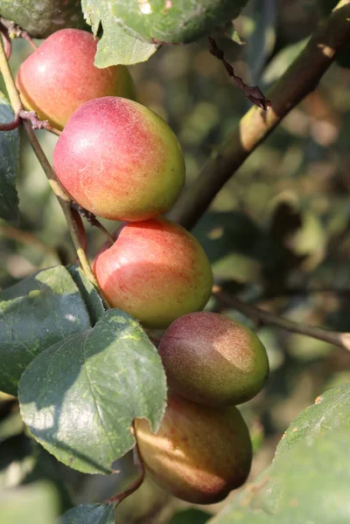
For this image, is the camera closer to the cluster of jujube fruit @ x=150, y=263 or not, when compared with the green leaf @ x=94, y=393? No.
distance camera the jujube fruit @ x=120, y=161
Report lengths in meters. 0.31 meters.
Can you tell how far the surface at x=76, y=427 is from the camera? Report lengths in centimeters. 27 centimeters.
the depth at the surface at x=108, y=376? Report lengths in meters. 0.27 meters.
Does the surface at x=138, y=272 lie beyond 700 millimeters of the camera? No.
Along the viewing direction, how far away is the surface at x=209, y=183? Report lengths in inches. 15 inches.
